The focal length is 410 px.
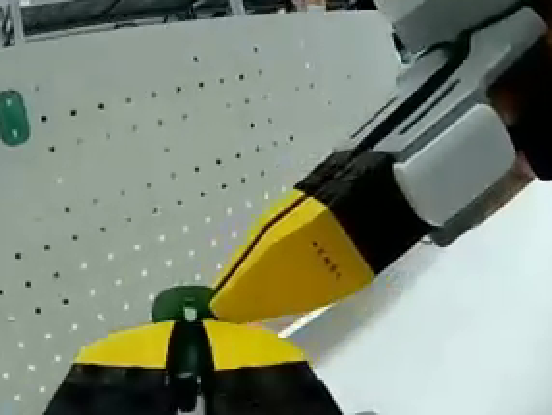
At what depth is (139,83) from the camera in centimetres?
33.3

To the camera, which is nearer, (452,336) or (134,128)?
(134,128)

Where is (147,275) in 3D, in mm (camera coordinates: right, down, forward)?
(-115, 65, 360)

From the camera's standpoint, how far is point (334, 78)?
503 mm

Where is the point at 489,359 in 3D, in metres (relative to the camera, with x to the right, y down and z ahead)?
(0.221, 0.159, 0.352)

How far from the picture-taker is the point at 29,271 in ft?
0.947

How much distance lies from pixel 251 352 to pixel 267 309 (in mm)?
24

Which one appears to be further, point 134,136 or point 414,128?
point 134,136

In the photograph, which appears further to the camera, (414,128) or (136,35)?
(136,35)

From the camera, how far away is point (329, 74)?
0.495 m

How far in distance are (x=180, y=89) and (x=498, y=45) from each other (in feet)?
1.024

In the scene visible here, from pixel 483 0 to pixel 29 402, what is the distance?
420 millimetres

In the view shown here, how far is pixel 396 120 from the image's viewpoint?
139mm

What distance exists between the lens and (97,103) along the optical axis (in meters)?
0.310

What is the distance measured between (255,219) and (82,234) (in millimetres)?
184

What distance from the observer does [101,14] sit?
7.512ft

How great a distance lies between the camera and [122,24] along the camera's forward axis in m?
2.569

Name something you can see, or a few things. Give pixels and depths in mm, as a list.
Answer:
- white table (479, 354): 365 mm
- white pegboard mounting plate (130, 182): 338 mm
